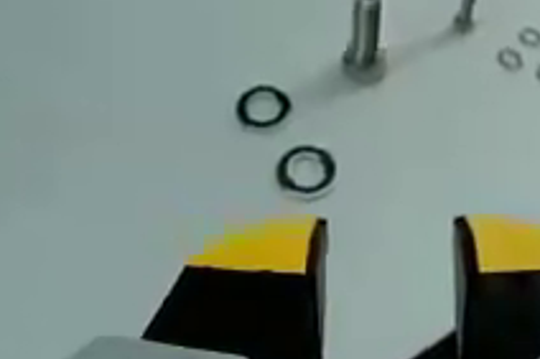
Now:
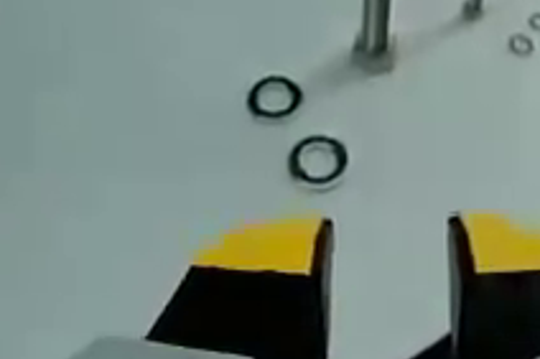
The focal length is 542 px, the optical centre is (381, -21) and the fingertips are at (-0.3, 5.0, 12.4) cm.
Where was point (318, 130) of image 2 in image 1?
[306, 140]
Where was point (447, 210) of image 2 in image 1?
[450, 212]
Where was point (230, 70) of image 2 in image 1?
[218, 79]
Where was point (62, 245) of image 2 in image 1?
[49, 248]
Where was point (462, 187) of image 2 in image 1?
[453, 195]
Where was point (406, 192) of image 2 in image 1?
[397, 200]
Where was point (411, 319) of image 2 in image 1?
[411, 319]
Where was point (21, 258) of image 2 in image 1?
[9, 260]
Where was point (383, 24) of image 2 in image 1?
[373, 36]
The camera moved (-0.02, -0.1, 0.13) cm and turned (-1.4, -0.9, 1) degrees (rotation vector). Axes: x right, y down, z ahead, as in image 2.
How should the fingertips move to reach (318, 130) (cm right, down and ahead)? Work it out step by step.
Same point in image 1: (306, 140)
Lens distortion: small
Without the rotation = (306, 140) rotated by (1.4, 0.9, -1) degrees = (318, 127)
Shift in y = 127 - 130 = -3 px, too small to triangulate
Depth: about 32.4 cm
Right of the camera: about -3.9 cm
Down from the camera: about 9.3 cm
Offset = (right, down, depth) - fingertips = (-3.9, 9.3, 32.4) - (-0.3, 5.0, 12.4) = (-3.6, 4.3, 20.0) cm
If I closed now, would that point be between the fingertips? no
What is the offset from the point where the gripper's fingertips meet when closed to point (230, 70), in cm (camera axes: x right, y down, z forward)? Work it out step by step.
Same point in image 1: (218, 79)
Lens distortion: small
Without the rotation = (218, 79) rotated by (1.4, 0.9, -1) degrees = (230, 68)
Shift in y = 68 - 70 = -2 px, too small to triangulate
Depth: about 35.6 cm
Right of the camera: about -10.3 cm
Down from the camera: about 6.2 cm
Offset = (right, down, depth) - fingertips = (-10.3, 6.2, 35.6) - (-0.3, 5.0, 12.4) = (-10.0, 1.2, 23.2) cm
If I closed now, would that point be between the fingertips? no
